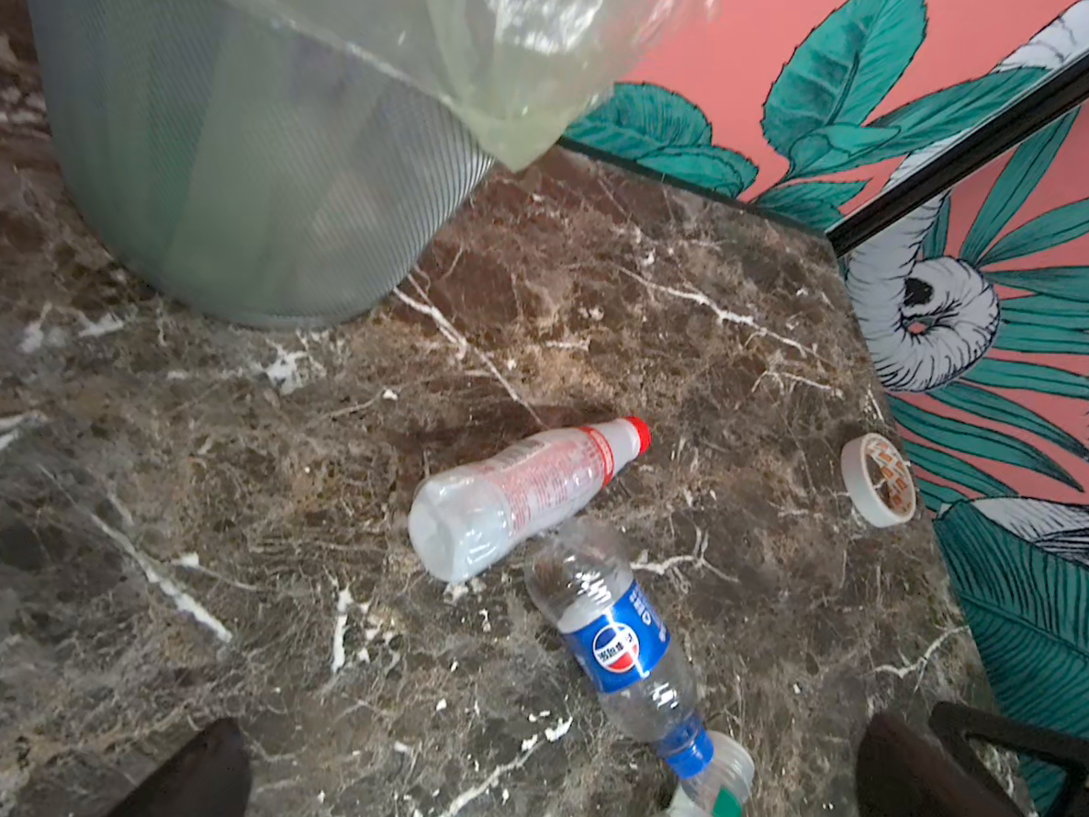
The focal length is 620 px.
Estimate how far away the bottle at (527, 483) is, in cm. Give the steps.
True size ≈ 5.2 cm
Edges: (506, 448), (553, 525)
Size in pixels = √((553 - 506)² + (525 - 448)²) = 90 px
Depth = focal length × true size / size in pixels = 620 × 5.2 / 90 = 35.8 cm
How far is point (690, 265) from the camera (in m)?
0.643
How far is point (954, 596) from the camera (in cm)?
68.4
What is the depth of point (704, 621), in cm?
47.6
